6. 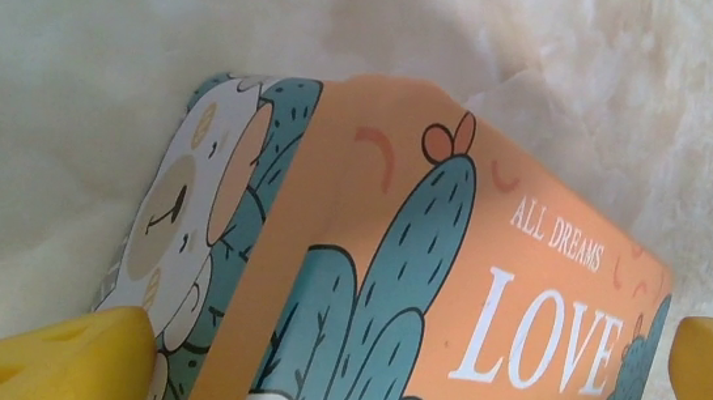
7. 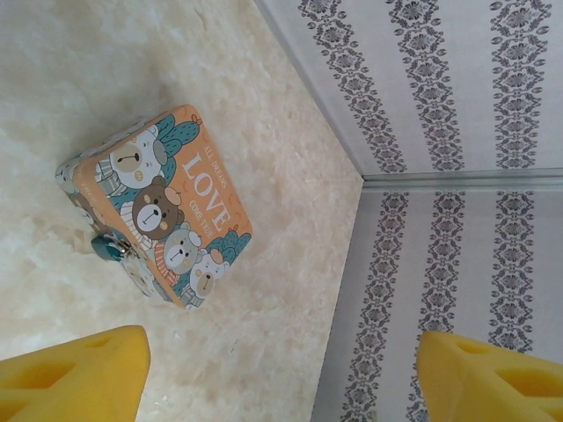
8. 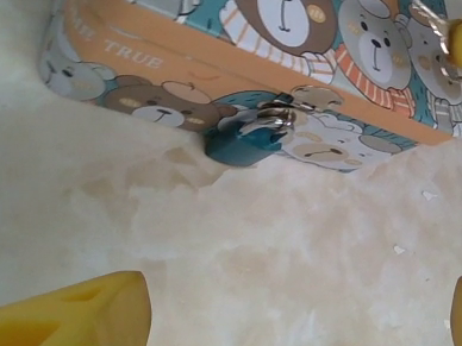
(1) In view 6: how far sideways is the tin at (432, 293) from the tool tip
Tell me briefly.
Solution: Something like 0.3 cm to the right.
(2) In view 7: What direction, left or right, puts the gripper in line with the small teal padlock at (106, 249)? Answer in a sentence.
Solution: For the small teal padlock at (106, 249), it's left.
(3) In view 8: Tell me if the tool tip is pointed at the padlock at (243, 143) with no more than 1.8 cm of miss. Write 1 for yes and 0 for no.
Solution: 0
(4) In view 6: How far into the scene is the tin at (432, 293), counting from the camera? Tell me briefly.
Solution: About 9.7 cm from the camera.
